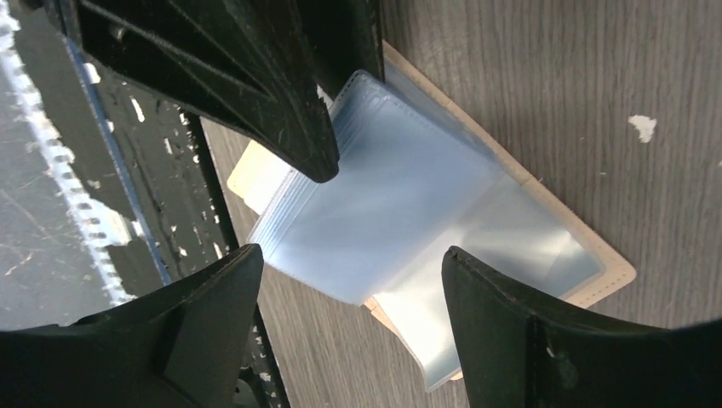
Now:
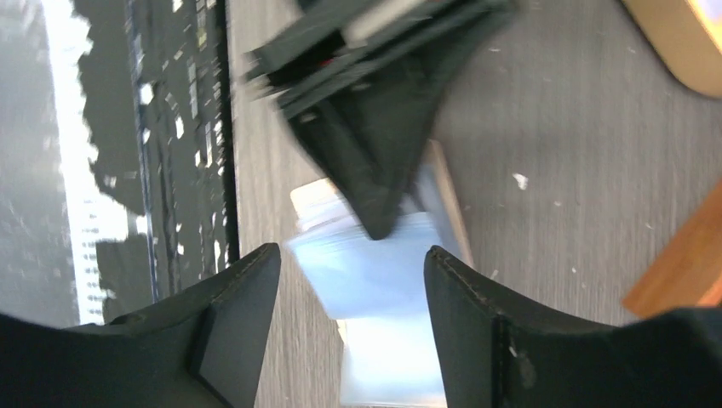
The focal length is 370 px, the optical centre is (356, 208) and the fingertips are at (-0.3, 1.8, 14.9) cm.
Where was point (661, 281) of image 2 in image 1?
out of view
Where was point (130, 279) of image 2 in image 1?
[145, 283]
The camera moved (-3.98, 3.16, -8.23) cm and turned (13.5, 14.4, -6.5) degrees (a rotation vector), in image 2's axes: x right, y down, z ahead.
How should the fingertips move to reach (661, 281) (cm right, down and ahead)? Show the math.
In image 1: out of view, so can't triangulate
Depth ≈ 21.3 cm
Right of the camera ≈ 17.9 cm
Down from the camera ≈ 4.3 cm
Offset = (right, down, depth) - fingertips = (17.9, 4.3, 21.3) - (-0.3, 1.8, 14.9) = (18.2, 2.5, 6.4) cm
Between the fingers? no
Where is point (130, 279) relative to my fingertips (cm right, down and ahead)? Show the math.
In image 1: (145, 283)
Lens distortion: small
With the camera's turn undone = (145, 283) rotated by (-13.5, -14.4, 6.5) degrees = (-46, 370)
Disparity in x = -46 - 130 = -176 px
Pixels from centre = -46 - 356 = -402 px
Depth = (focal length × move right - pixels from centre × move ahead) / disparity = (370 × (-3.98) - (-402) × (-8.23)) / (-176) = (-1472.6 - 3308.46) / (-176) = -4781.06 / (-176) = 27.2 cm
Right of the camera ≈ -16.8 cm
Down from the camera ≈ 5.3 cm
Offset = (right, down, depth) - fingertips = (-16.8, 5.3, 27.2) - (-0.3, 1.8, 14.9) = (-16.5, 3.5, 12.3) cm
Between the fingers? no
